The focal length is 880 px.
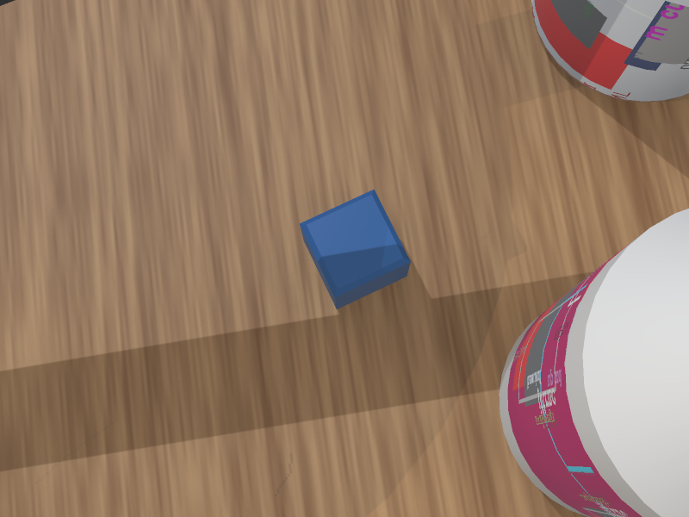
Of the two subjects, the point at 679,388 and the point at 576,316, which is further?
the point at 576,316

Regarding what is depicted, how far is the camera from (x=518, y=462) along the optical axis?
0.799 feet

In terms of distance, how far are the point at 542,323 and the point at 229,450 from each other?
95 millimetres

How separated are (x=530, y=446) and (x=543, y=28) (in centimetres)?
12.5

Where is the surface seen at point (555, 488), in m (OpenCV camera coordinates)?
(0.052, 0.057, 0.219)

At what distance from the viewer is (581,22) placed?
241 millimetres

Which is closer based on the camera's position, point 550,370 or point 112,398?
point 550,370

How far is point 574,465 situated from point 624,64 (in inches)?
4.69

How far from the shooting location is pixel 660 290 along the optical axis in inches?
5.84

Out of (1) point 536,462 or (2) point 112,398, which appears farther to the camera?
(2) point 112,398

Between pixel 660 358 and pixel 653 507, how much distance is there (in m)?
0.027

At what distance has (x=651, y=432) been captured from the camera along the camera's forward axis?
14.5cm

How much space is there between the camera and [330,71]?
0.273m

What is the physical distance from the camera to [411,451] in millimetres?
247

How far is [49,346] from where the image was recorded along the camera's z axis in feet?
0.838

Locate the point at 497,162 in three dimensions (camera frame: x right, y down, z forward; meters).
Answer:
(0.046, -0.029, 0.266)

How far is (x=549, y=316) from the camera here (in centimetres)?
20.7

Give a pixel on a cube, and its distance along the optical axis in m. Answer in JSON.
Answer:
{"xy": [355, 249], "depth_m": 0.237}
